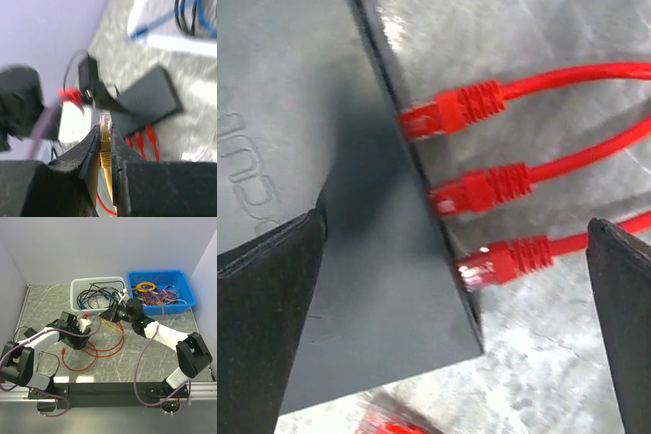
The lateral move that lines the hand up with the switch at (232, 119) is 67 mm to the left.
The approach-axis offset between the TCP and the switch at (232, 119) is 20 mm.
